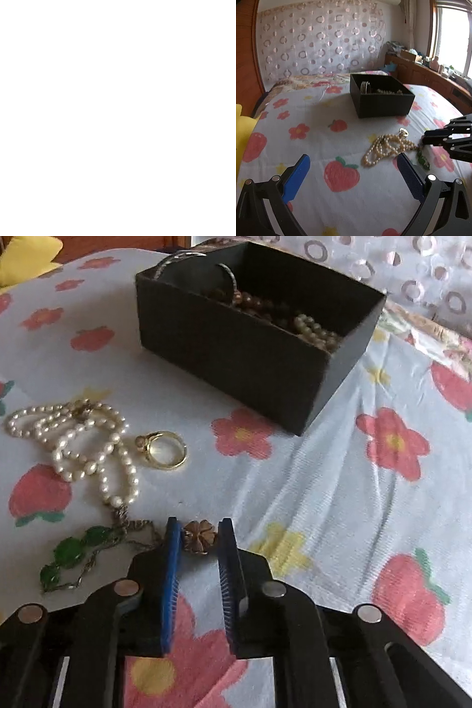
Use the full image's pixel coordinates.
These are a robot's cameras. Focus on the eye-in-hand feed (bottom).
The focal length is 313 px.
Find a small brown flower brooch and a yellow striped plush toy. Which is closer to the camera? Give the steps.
Small brown flower brooch: pixel (200, 537), depth ~ 12.4 cm
Yellow striped plush toy: pixel (19, 258), depth ~ 46.6 cm
Depths: 12.4 < 46.6
Answer: small brown flower brooch
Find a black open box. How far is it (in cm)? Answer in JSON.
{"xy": [252, 354], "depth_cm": 14.9}
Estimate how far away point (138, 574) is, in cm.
8.7
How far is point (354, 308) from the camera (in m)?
0.196
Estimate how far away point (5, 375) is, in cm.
19.5
